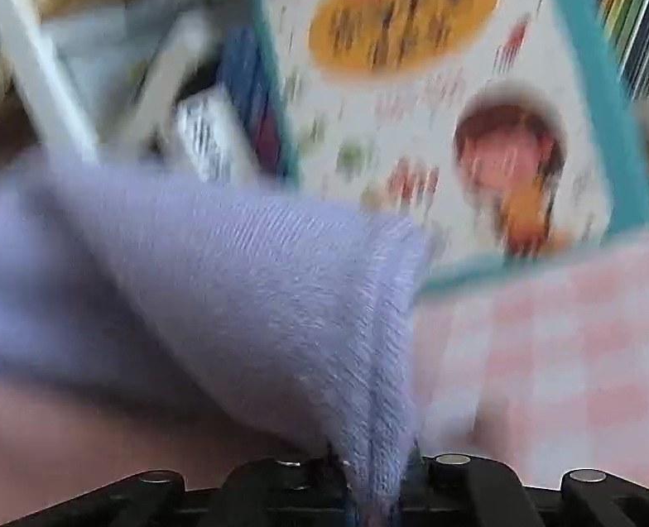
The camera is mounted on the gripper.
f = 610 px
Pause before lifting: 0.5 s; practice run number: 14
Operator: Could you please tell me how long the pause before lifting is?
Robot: The pause before lifting is 0.5 s.
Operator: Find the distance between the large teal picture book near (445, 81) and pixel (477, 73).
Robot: 23 millimeters
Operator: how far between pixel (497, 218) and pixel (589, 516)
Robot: 330 millimeters
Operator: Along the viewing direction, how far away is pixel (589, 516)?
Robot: 71 millimeters
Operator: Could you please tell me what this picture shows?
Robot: A black gripper is holding a piece of lavender knitted fabric in front of a pink and white checked surface and a teal-bordered cover with a cartoon child on it.
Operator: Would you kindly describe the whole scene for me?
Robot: A lavender knitted cloth hangs down into a black gripper at the bottom of the view. Behind it are a pink and white checked surface and a teal-edged illustrated cover showing a cartoon child and an orange oval with writing. Other items, partly hidden and blurry, are crowded together in the background.
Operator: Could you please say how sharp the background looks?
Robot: Quite blurry.
